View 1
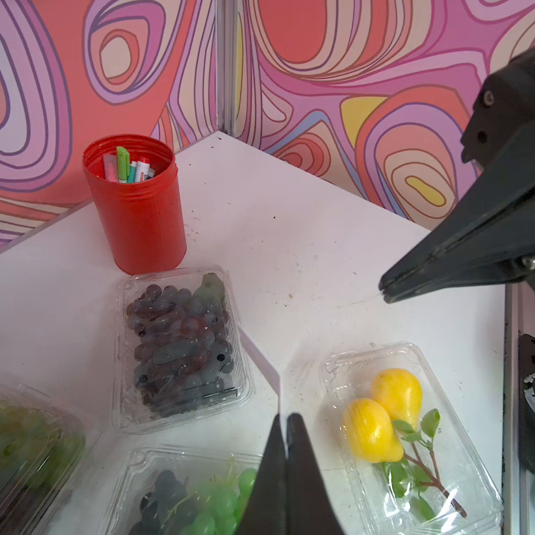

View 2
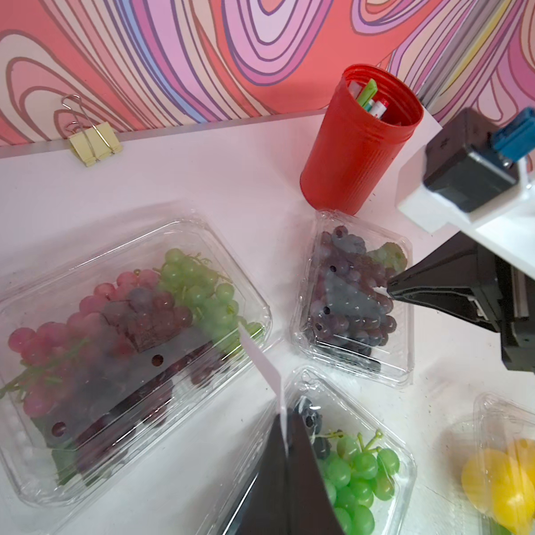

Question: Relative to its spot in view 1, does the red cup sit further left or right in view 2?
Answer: Right.

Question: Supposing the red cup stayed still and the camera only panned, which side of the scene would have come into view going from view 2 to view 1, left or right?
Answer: Right.

